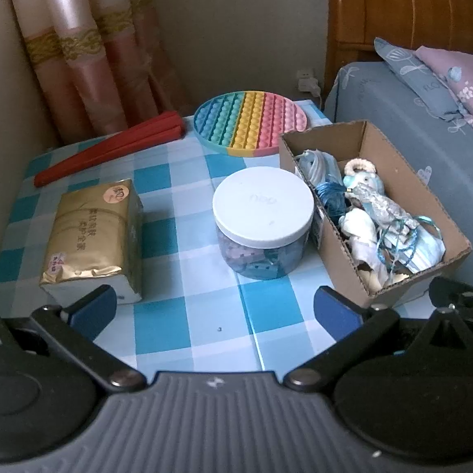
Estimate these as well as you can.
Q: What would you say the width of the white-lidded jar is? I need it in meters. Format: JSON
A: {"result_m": 0.085}
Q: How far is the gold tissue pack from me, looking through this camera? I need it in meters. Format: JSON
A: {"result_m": 0.280}
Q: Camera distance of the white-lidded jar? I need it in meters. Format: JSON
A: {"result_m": 0.277}
